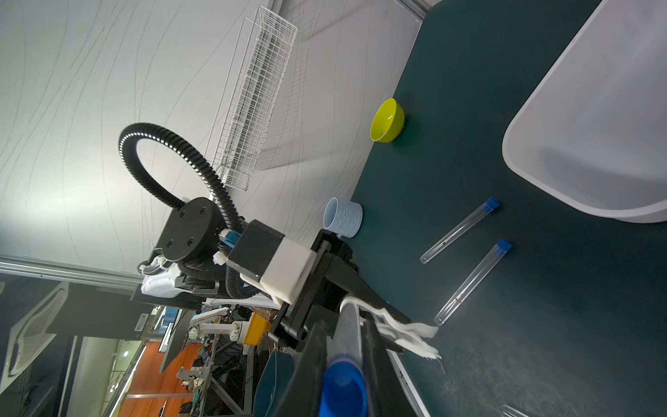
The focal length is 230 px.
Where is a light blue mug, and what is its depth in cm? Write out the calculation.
Pixel: (344, 213)
Edge pixels: (324, 210), (361, 223)
Apparent size = √((361 - 324)² + (223 - 210)²) = 39 px
Physical size ≈ 11.2 cm
Depth = focal length × physical size / apparent size = 230 × 11.2 / 39 = 66.1 cm
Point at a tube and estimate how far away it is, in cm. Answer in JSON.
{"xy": [490, 206], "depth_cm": 34.1}
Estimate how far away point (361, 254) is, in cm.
62.6
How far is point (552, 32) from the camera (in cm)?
34.5
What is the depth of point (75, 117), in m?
0.538
